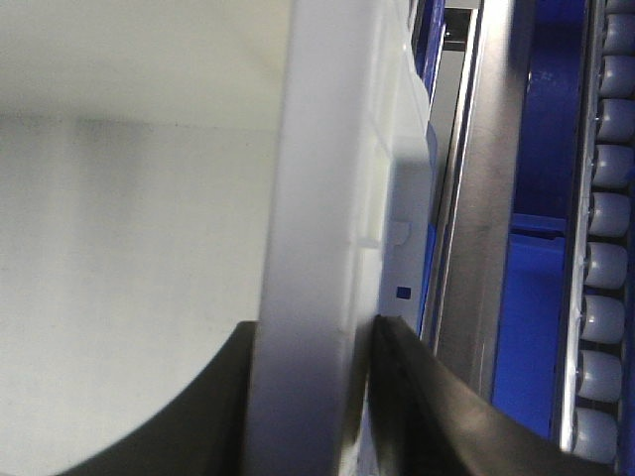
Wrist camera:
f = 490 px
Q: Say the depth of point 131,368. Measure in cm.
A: Estimated at 31.4 cm.
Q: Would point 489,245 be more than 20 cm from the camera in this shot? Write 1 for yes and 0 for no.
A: 1
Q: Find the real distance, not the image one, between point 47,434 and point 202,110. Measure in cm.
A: roughly 23.2 cm
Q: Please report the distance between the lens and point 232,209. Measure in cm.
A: The depth is 31.4 cm.
